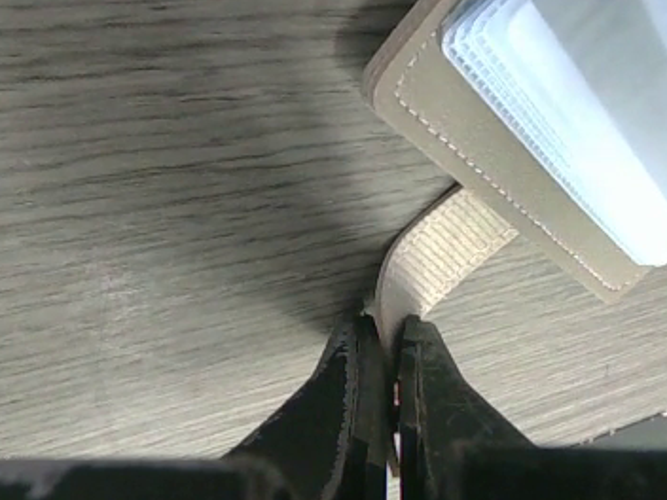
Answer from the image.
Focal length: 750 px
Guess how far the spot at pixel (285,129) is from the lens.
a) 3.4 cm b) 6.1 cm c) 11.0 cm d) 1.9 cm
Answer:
c) 11.0 cm
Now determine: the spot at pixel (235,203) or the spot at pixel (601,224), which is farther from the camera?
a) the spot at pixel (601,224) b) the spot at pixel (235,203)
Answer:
a) the spot at pixel (601,224)
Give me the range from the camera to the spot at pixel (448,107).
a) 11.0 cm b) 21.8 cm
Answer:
a) 11.0 cm
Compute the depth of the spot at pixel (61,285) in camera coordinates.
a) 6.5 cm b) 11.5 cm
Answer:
b) 11.5 cm
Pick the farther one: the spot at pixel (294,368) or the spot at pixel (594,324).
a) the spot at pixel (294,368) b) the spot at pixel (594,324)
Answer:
b) the spot at pixel (594,324)
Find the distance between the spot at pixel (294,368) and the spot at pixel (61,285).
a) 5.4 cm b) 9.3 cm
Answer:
a) 5.4 cm
